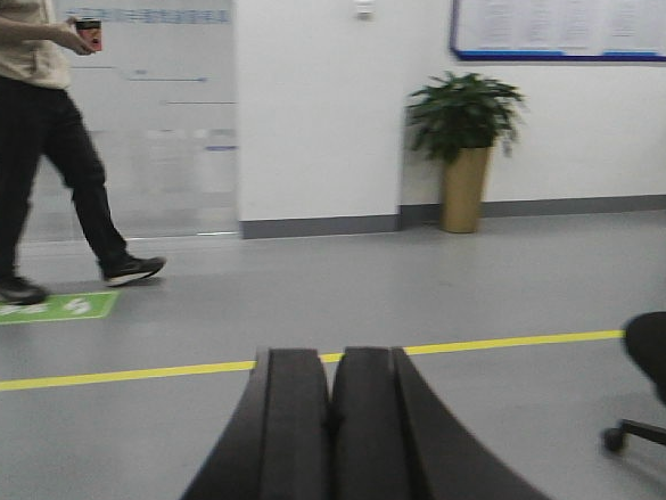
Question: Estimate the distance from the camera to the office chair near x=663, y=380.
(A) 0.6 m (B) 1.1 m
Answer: B

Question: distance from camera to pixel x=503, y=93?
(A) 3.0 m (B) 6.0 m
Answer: A

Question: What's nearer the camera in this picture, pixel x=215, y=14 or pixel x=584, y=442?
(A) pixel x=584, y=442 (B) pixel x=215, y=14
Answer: A

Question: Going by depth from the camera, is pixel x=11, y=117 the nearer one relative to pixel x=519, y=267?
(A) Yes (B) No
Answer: A

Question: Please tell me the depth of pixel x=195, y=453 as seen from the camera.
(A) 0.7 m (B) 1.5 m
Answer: B

